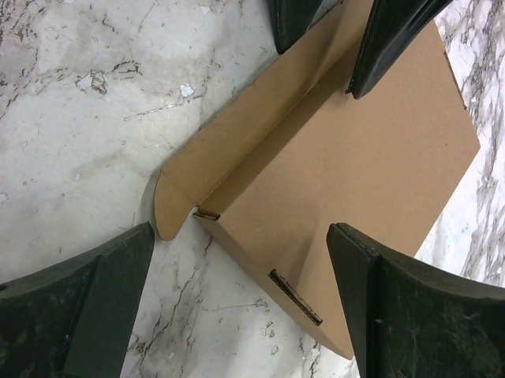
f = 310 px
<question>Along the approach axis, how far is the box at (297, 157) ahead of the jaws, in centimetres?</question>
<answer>3.1 centimetres</answer>
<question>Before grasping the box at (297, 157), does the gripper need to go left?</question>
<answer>no</answer>
